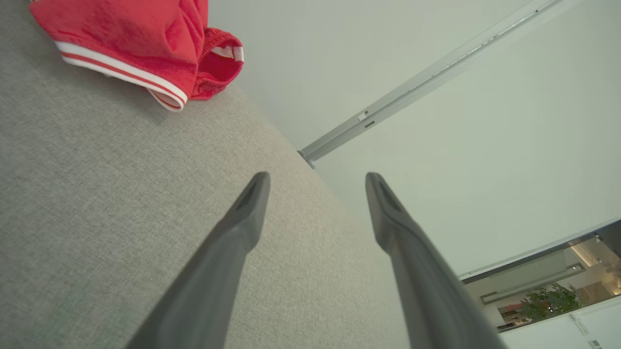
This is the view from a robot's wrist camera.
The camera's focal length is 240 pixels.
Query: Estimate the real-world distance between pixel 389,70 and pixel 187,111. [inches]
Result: Somewhere around 24 inches.
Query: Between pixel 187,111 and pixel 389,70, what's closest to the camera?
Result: Pixel 187,111 sits closer.
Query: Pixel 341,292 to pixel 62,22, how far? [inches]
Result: approx 16 inches
